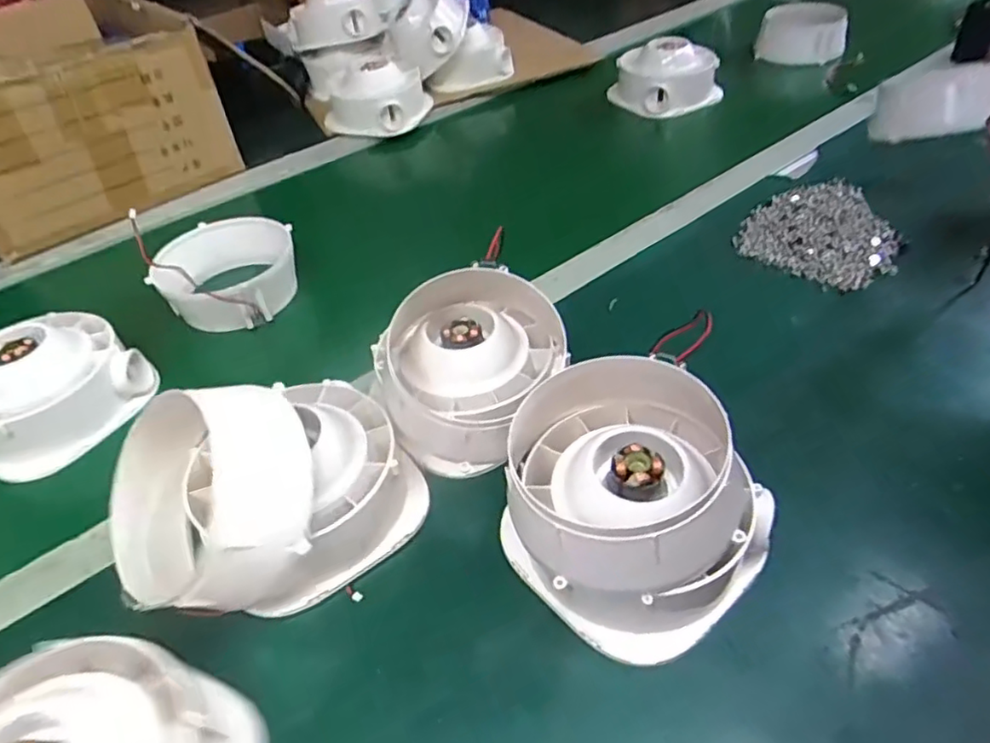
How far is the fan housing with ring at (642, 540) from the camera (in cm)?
35.6
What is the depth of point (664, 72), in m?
0.831
